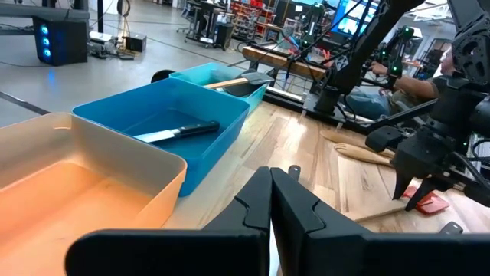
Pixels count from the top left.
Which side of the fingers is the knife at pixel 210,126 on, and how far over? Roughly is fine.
Left: 84 millimeters
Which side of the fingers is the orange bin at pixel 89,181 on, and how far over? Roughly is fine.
Left: 207 millimeters
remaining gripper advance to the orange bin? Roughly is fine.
173 millimeters
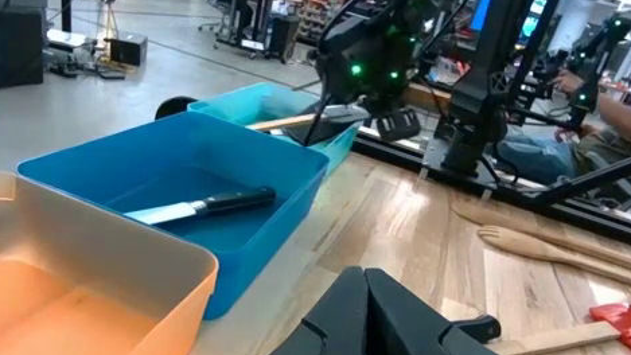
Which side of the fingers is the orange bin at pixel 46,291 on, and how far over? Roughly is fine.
Left: 207 millimeters
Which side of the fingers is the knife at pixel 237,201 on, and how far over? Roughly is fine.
Left: 104 millimeters
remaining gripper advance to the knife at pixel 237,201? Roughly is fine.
354 millimeters
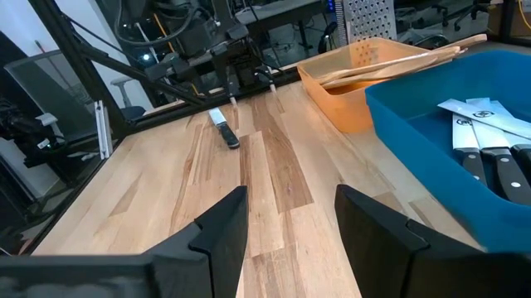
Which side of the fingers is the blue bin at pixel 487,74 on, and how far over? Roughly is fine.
Right: 286 millimeters
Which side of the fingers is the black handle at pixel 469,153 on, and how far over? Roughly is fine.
Right: 205 millimeters
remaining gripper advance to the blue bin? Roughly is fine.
284 millimeters
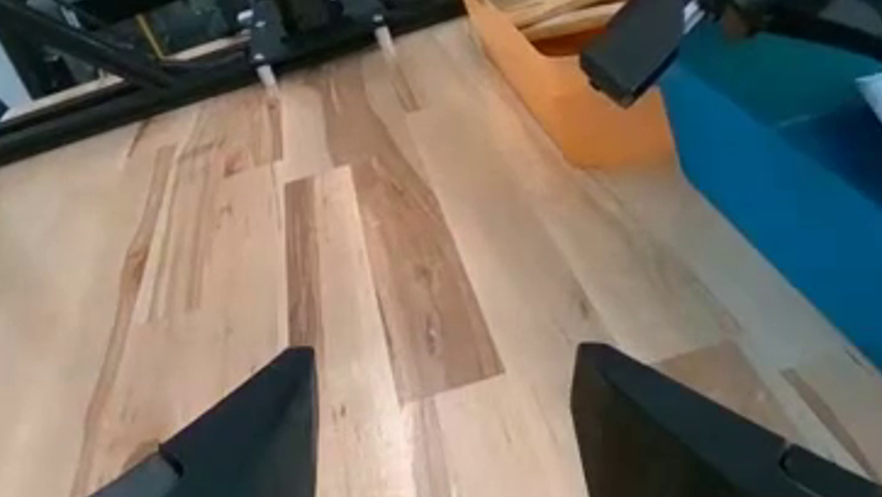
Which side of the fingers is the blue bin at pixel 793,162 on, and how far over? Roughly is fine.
Right: 124 millimeters
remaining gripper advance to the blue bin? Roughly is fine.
158 millimeters
